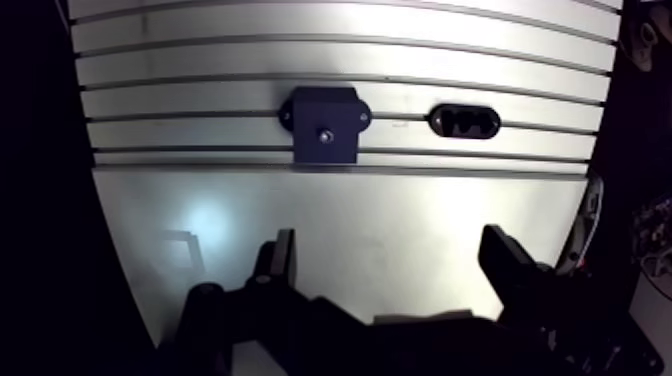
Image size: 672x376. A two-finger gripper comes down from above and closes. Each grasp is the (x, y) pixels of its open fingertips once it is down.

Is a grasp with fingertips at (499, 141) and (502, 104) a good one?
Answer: No

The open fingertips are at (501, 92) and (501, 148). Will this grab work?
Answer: No

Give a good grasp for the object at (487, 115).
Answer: [[466, 142], [468, 104]]

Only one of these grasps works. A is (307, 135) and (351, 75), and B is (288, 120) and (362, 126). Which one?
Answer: B

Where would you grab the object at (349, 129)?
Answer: [[288, 125], [363, 125]]

